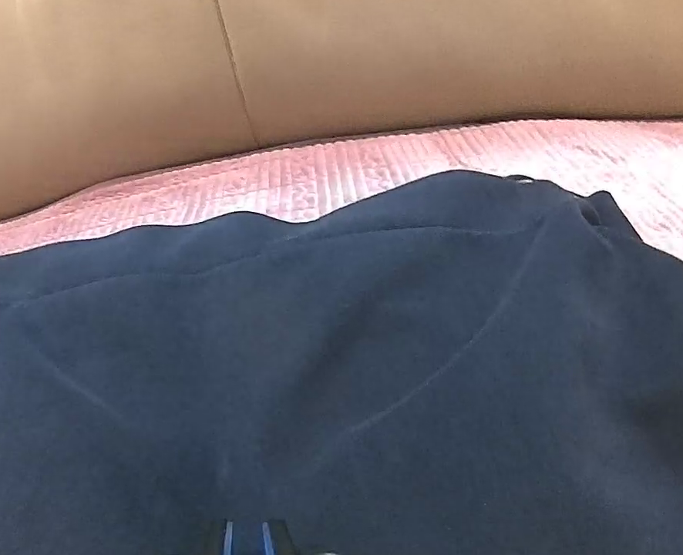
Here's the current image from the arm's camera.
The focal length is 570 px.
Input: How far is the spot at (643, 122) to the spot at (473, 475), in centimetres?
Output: Around 56.3 centimetres, point to point.
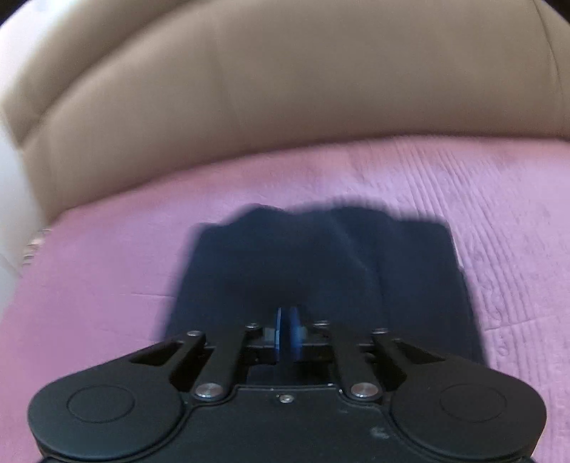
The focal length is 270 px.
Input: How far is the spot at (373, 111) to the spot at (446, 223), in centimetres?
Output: Around 22.6 centimetres, point to point.
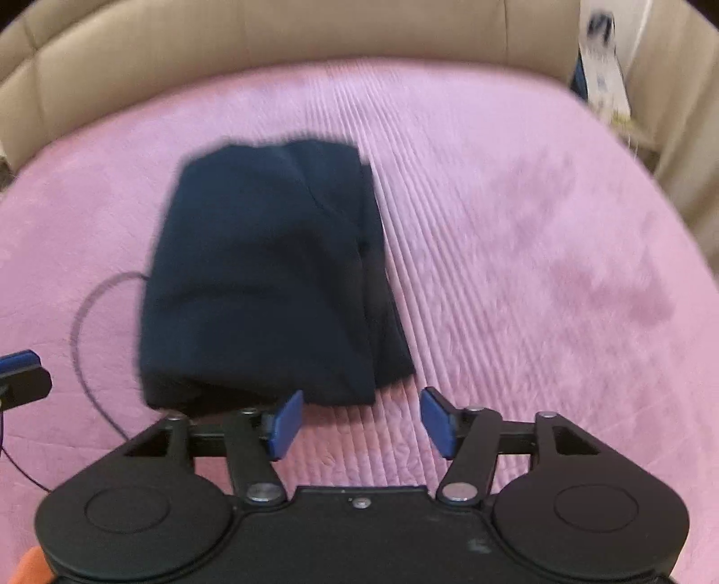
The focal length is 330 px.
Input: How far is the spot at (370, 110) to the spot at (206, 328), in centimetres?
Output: Around 44.5 centimetres, point to point.
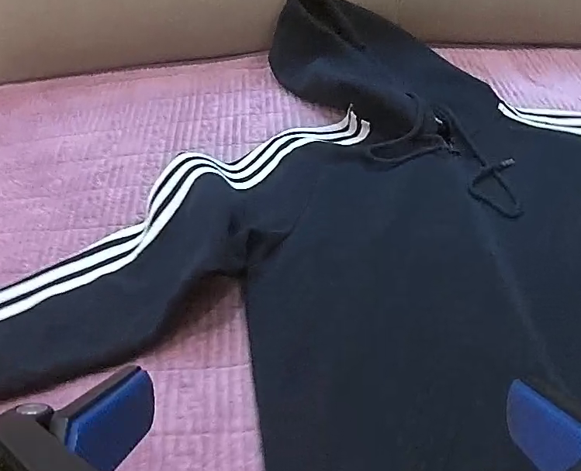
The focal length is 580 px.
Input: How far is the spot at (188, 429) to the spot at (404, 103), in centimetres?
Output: Around 46.9 centimetres, point to point.
